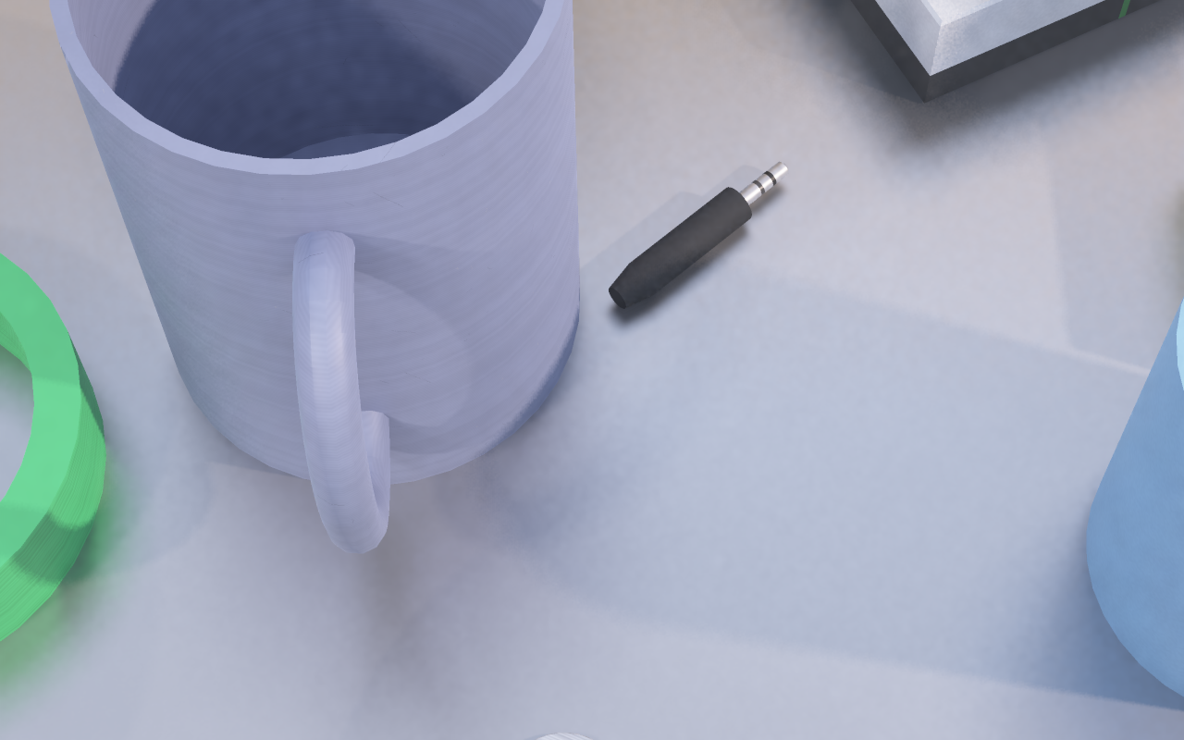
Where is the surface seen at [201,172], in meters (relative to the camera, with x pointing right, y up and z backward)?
(-0.062, 0.032, -0.348)

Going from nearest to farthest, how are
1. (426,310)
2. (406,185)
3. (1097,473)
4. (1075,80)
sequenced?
(406,185) < (426,310) < (1097,473) < (1075,80)

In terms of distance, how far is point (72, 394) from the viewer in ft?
1.40

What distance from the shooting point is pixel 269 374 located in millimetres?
405

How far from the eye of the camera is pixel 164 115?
1.407 ft

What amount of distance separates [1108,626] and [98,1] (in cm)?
22.4

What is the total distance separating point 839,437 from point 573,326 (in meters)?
0.06

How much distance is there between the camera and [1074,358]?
45.5 centimetres

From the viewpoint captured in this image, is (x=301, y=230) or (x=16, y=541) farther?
(x=16, y=541)

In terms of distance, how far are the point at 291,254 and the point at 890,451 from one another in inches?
5.58

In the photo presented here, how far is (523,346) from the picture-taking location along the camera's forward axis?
0.42 metres

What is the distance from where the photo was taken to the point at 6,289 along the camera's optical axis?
437 mm

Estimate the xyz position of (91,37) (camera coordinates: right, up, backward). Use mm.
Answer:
(-87, 58, -381)

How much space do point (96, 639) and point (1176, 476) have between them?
0.679ft

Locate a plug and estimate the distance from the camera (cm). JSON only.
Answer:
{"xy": [690, 240], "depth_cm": 46.0}

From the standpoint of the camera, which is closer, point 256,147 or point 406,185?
point 406,185

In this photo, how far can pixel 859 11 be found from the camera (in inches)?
19.59

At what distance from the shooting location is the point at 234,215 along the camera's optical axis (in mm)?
357
